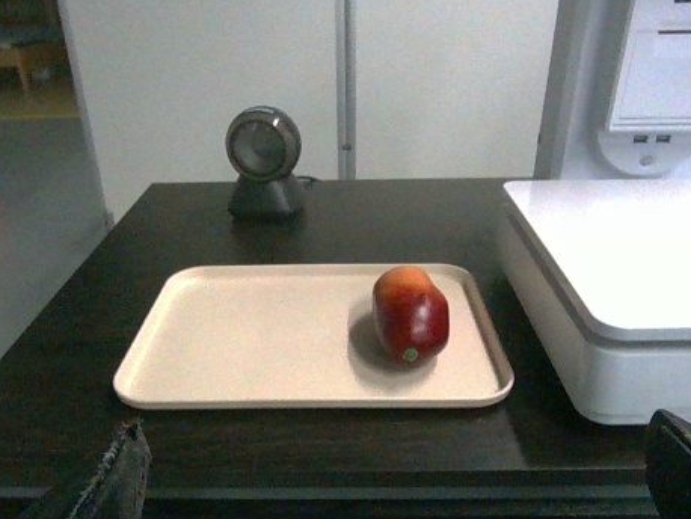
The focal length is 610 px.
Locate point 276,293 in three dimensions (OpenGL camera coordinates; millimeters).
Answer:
(-67, -34, -593)

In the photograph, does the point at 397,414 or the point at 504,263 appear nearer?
the point at 397,414

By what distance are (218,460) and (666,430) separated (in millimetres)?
345

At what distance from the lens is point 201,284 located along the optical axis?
2.010ft

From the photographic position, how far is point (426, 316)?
1.504 ft

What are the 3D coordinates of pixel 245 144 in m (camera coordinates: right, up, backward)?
(-0.122, 0.140, -0.752)

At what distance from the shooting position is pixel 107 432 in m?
0.414

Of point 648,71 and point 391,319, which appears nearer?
point 391,319

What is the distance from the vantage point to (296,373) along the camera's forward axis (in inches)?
18.58

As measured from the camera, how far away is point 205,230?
0.744 m

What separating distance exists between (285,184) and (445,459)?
47.5cm

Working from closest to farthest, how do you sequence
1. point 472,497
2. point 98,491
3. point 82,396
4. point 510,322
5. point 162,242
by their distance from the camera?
1. point 98,491
2. point 472,497
3. point 82,396
4. point 510,322
5. point 162,242

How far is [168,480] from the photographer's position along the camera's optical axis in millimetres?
380

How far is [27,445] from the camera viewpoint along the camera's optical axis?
0.402 metres

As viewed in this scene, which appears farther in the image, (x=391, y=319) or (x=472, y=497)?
(x=391, y=319)

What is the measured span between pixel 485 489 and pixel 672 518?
12.13 inches

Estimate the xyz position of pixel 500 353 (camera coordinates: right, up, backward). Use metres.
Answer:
(0.122, -0.075, -0.475)

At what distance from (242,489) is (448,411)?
0.155 m

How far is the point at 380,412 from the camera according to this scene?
42.9 centimetres

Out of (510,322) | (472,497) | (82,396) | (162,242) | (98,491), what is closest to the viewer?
(98,491)

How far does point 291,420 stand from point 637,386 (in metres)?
0.231

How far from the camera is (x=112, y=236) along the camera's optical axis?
2.413ft

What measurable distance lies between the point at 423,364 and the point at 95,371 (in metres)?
0.263
